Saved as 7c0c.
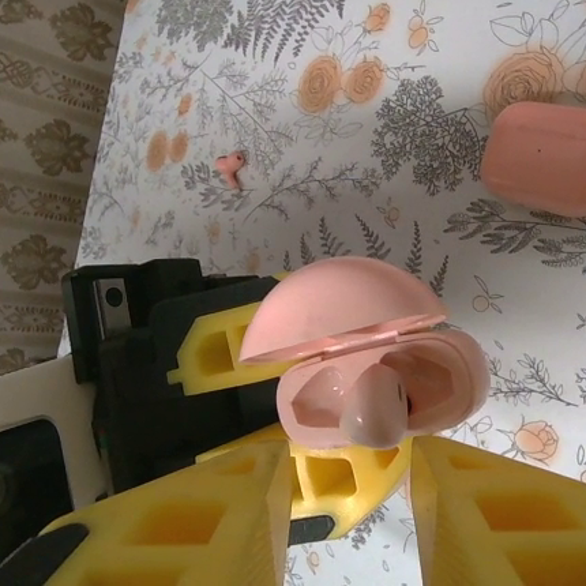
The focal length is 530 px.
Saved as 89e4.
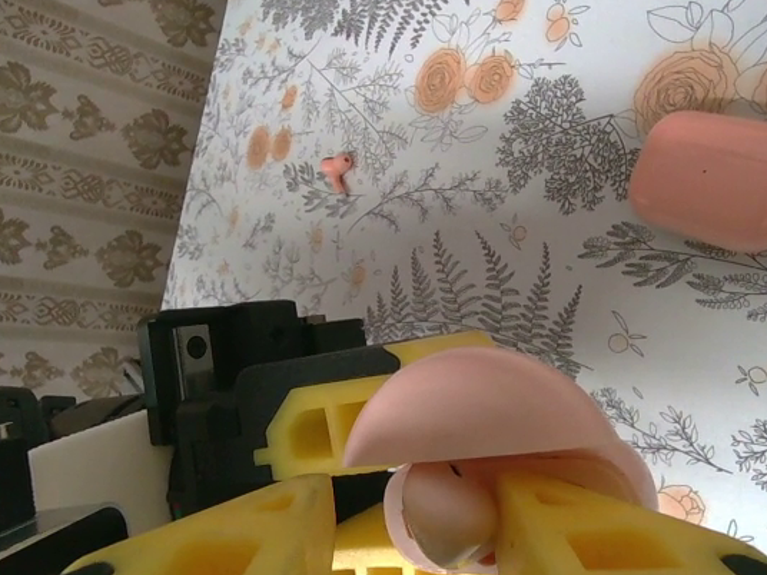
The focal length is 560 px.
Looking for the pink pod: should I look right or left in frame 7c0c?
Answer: right
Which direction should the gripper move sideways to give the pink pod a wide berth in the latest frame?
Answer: left
